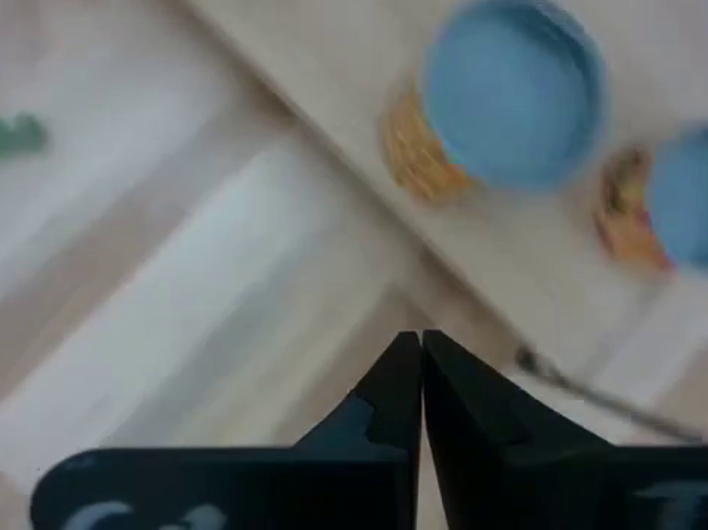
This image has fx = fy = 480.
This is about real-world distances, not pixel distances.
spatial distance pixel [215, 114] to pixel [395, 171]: 9.6cm
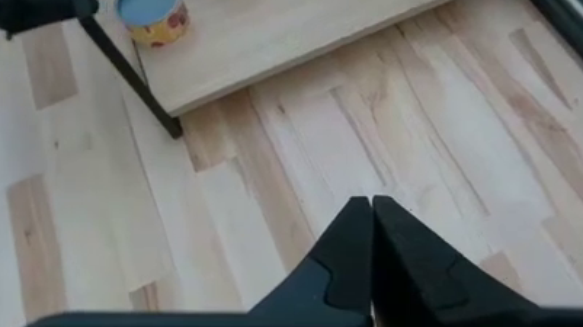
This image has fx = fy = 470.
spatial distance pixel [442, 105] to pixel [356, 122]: 8.7cm
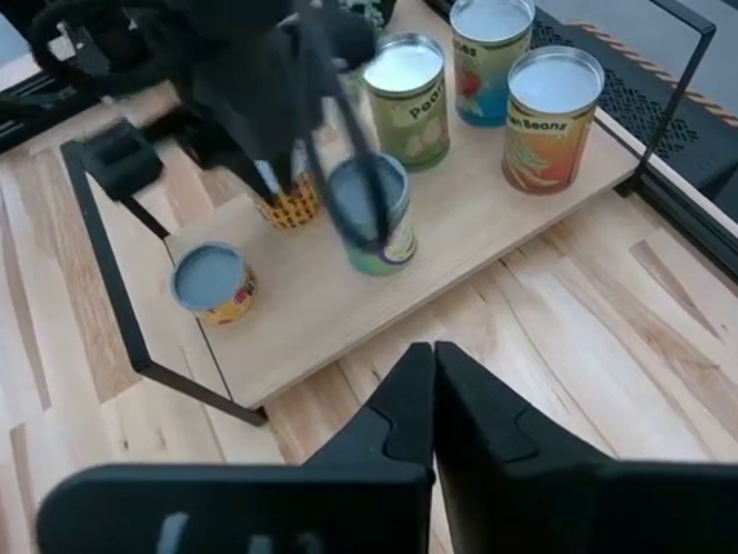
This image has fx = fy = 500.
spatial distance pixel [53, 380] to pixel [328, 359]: 29.1cm
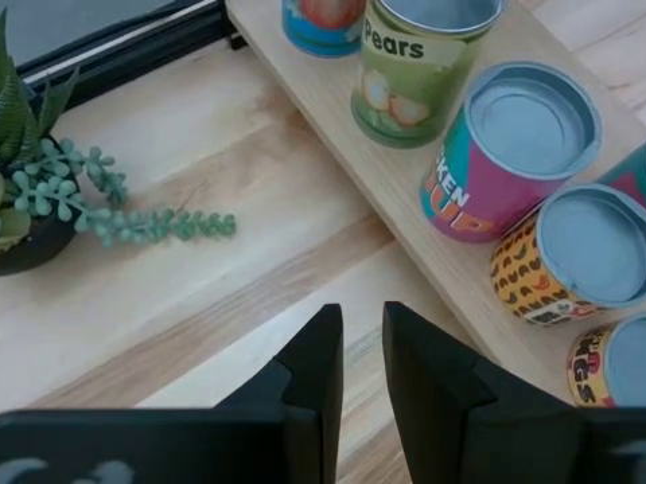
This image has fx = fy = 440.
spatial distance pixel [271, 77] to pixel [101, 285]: 20.8cm
